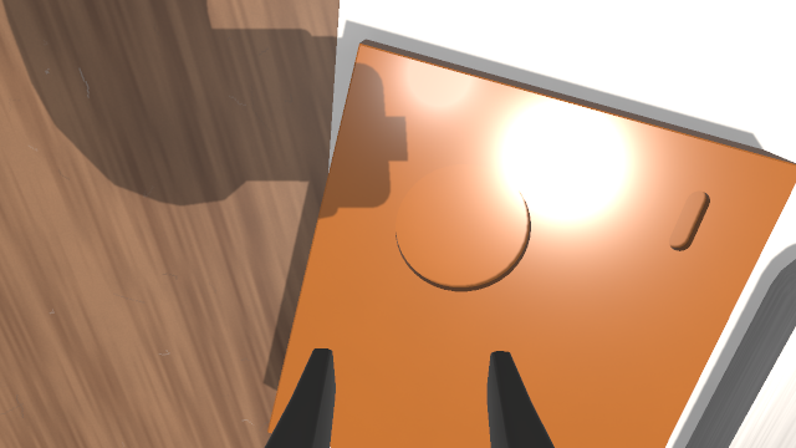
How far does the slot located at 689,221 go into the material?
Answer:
3 millimetres
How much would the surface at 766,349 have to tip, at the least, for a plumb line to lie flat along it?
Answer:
0°
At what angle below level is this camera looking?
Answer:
71°
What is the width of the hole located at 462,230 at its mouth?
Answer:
49 millimetres
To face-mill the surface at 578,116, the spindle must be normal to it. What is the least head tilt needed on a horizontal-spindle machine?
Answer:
90°
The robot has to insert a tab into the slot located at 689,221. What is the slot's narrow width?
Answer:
8 millimetres
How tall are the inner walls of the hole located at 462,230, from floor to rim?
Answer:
4 millimetres
